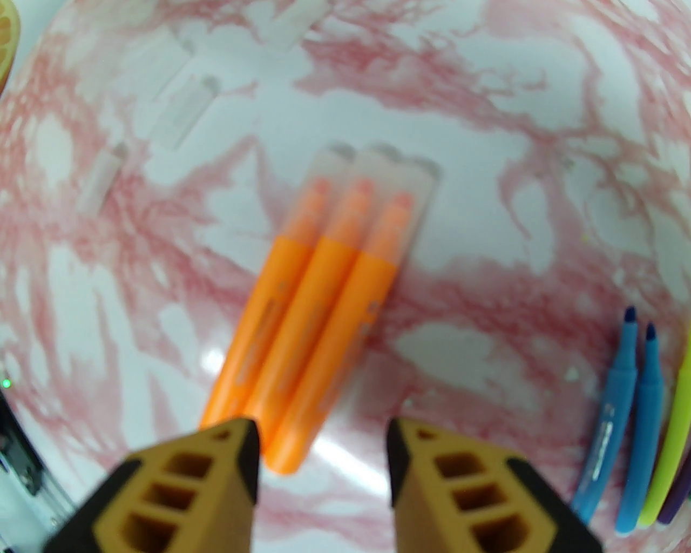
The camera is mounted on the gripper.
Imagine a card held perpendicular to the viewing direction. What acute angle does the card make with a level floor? Approx. 10°
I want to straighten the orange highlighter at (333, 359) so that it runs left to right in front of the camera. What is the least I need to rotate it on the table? Approx. 66°
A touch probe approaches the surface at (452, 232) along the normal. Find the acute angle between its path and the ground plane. Approx. 90°
